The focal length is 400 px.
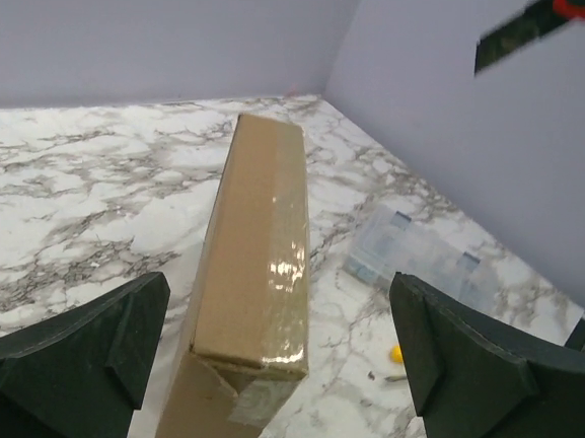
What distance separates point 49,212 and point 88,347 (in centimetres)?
42.5

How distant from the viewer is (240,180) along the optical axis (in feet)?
0.97

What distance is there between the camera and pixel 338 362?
1.403 ft

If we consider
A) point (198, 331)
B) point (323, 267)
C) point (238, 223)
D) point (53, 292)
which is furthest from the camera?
point (323, 267)

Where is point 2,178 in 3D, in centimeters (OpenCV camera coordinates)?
(-33.9, -4.7, 46.4)

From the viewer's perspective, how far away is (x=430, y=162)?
2.738 feet

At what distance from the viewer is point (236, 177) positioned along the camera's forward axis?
29.8 cm

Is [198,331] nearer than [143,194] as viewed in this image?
Yes

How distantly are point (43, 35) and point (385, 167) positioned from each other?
0.61m

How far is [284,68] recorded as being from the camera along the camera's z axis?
86.3cm

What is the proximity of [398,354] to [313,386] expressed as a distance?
0.380 ft

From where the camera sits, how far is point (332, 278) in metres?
0.52

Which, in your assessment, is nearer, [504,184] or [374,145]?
[504,184]

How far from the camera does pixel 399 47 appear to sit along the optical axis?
2.712 feet

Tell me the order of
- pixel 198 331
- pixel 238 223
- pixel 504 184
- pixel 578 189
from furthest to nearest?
pixel 504 184
pixel 578 189
pixel 238 223
pixel 198 331

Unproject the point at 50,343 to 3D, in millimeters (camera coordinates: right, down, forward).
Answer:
(-51, 26, 82)

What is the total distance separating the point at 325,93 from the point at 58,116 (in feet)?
2.01

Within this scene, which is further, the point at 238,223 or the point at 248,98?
the point at 248,98

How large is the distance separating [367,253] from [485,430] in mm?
445

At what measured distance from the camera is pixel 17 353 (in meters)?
0.07

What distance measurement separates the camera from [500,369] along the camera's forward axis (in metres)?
0.07

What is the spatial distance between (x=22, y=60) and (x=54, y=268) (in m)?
0.33

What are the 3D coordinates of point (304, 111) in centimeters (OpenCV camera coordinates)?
(2.7, -23.7, 88.2)
